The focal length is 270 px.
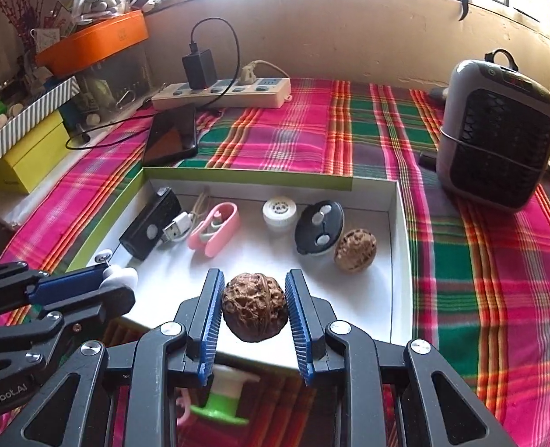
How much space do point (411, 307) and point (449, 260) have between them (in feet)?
0.285

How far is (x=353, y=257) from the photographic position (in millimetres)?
171

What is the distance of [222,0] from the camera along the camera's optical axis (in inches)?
15.68

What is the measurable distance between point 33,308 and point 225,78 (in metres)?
0.558

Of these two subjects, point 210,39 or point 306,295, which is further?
point 210,39

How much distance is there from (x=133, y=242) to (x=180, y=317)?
0.142 metres

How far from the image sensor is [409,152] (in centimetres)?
28.2

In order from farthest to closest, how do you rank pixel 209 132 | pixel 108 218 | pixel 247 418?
pixel 209 132, pixel 108 218, pixel 247 418

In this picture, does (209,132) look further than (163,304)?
Yes

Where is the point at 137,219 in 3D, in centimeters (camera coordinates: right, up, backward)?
(-11.7, 0.3, -20.9)

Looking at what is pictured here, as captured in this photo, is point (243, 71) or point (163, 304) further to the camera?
point (243, 71)

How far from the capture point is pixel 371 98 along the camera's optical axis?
38.7 centimetres

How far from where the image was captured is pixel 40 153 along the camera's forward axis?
33.0 cm

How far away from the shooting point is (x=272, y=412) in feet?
0.428

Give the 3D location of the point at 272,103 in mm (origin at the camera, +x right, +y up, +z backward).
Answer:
(-1, 179, -374)

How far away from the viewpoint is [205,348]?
0.242 feet

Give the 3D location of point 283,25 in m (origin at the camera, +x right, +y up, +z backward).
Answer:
(0.025, 0.382, -0.418)

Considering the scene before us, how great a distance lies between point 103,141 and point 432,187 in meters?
0.503

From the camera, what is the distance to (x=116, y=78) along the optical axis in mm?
446

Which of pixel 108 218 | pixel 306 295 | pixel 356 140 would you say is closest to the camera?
pixel 306 295

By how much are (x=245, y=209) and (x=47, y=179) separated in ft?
1.282

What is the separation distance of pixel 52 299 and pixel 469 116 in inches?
12.66

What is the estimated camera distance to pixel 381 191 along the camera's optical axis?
0.675 feet
